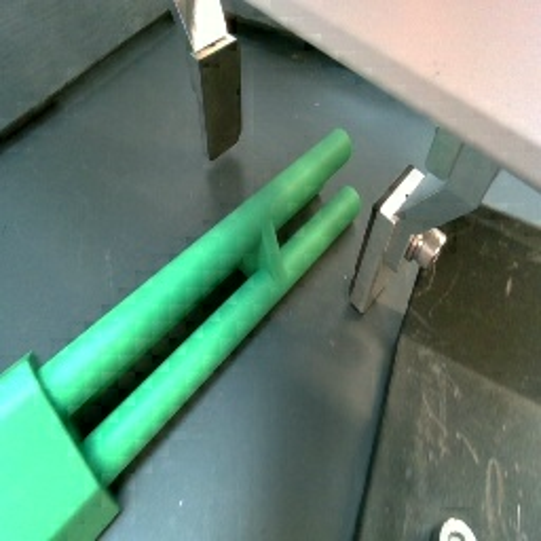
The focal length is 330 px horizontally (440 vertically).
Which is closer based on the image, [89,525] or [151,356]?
[89,525]

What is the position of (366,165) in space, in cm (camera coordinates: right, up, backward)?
(5.5, 4.3, -17.6)

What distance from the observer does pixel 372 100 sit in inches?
8.24

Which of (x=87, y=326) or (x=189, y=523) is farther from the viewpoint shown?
(x=87, y=326)

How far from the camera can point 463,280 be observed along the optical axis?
0.110m

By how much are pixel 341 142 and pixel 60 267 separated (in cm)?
12.3

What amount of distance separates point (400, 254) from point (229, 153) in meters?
0.101

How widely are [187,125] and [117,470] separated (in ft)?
0.471

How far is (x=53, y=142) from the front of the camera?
0.583 feet

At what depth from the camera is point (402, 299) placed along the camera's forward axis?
13.4 centimetres

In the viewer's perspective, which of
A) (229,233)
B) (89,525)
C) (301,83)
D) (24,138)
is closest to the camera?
(89,525)

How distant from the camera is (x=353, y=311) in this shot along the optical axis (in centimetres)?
13.0

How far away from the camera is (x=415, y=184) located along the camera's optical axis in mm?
113

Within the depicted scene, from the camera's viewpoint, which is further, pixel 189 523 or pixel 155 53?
pixel 155 53

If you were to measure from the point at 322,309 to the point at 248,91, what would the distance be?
12.9cm

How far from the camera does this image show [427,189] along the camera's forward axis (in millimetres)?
98

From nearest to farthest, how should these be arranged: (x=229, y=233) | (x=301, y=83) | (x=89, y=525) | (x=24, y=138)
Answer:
1. (x=89, y=525)
2. (x=229, y=233)
3. (x=24, y=138)
4. (x=301, y=83)

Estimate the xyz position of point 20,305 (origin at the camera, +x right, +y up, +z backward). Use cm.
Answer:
(-9.5, -0.9, -12.7)

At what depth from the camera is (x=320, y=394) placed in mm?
113

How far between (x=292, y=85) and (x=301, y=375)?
15.4cm

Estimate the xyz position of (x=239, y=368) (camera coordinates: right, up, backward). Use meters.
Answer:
(-0.009, -0.025, -0.117)

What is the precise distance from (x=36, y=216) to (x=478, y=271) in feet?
0.593

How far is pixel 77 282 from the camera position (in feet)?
0.436
